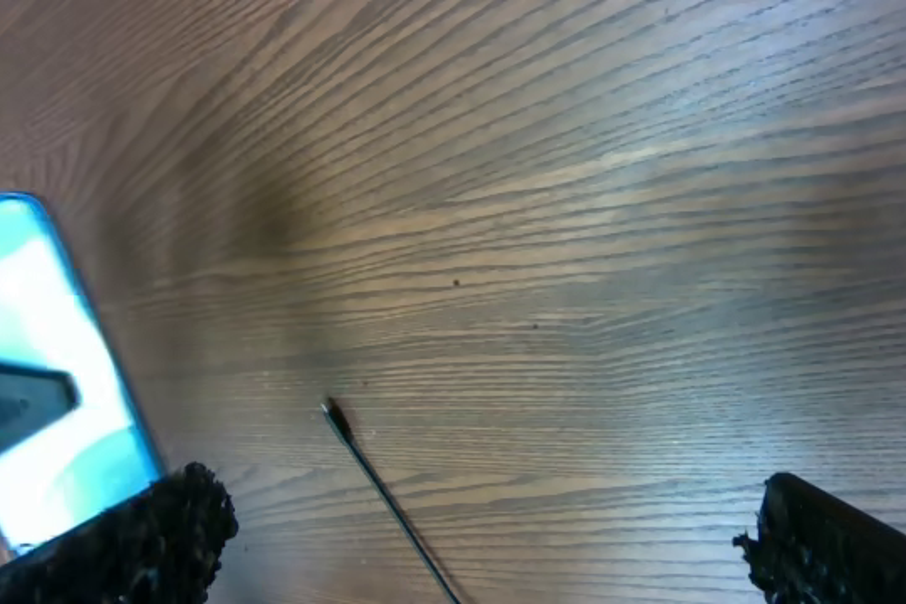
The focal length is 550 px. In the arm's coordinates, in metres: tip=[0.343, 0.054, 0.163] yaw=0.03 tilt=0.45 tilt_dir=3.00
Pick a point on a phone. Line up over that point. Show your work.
Phone: pixel (64, 472)
Going straight down, the gripper lands at: (666, 257)
Gap right in the picture ≈ -0.192 m
Gap up in the picture ≈ -0.070 m
Picture right, in the arm's axes = (cos(yaw), sin(yaw)) = (cos(0.03), sin(0.03)) = (1.000, 0.030)
Picture up, in the arm's axes = (-sin(yaw), cos(yaw)) = (-0.030, 1.000)
Move = gap right × picture right + gap up × picture up = -0.192 × (1.000, 0.030) + (-0.070) × (-0.030, 1.000) = (-0.190, -0.076) m
New position = tip + move = (0.343, 0.054) + (-0.190, -0.076) = (0.153, -0.022) m
Length of the move = √((-0.190)² + (-0.076)²) = 0.205 m
Lined up before moving (within 0.02 m)? 0.205 ≥ 0.02, so no
